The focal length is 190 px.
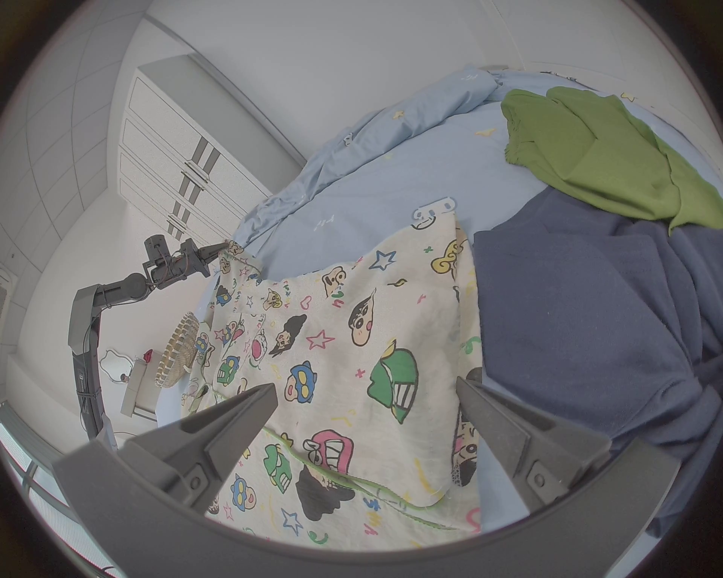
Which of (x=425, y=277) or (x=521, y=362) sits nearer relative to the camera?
(x=521, y=362)

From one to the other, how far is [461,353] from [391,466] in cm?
8.3

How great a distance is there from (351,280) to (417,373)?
0.363 feet

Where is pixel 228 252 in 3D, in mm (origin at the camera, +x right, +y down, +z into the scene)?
(-312, -88, 403)

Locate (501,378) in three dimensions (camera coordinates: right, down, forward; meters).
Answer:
(0.076, 0.047, 0.085)

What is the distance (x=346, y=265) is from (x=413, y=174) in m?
0.193

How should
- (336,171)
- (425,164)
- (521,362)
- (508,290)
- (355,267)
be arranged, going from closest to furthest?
(521,362), (508,290), (355,267), (425,164), (336,171)

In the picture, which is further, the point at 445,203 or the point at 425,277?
the point at 445,203

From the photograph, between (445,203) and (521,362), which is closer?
(521,362)

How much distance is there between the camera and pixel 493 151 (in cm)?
19.7

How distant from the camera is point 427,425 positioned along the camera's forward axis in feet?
0.293

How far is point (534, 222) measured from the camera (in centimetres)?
11.7

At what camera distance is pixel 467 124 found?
27.7cm

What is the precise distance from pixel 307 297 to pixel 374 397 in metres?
0.175

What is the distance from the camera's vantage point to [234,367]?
10.56 inches

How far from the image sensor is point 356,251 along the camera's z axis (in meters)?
0.249

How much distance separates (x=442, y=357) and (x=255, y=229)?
88.7 centimetres

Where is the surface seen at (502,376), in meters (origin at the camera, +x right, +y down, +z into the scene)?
(0.076, 0.046, 0.085)

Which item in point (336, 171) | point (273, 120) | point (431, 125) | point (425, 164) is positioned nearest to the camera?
point (425, 164)

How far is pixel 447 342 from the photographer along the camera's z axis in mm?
107

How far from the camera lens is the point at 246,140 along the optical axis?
1040 millimetres

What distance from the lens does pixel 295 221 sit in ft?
1.683

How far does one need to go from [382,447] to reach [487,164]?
30.9cm
